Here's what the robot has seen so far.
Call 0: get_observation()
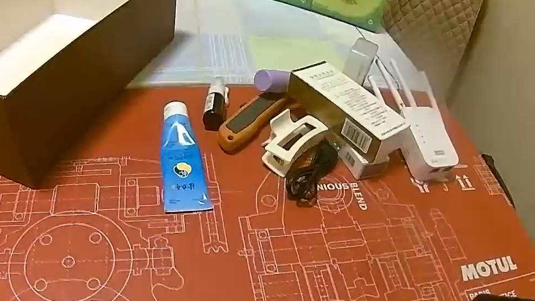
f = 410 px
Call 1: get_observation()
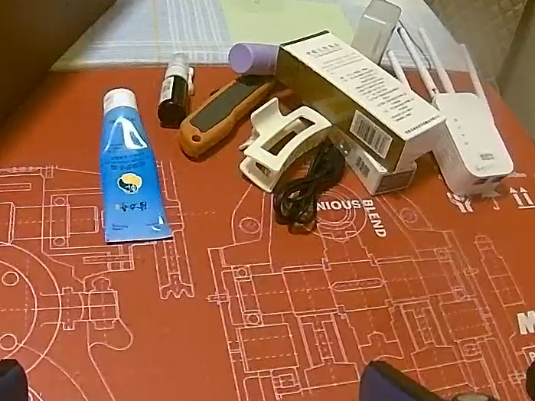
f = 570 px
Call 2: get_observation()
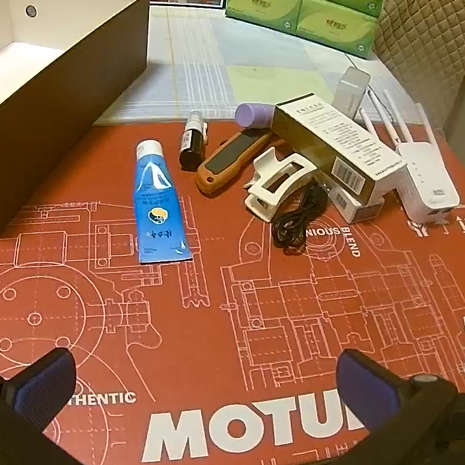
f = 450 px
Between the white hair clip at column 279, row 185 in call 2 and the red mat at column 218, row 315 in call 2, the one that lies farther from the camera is the white hair clip.
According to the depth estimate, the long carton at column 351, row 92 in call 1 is 42.7 cm from the camera.
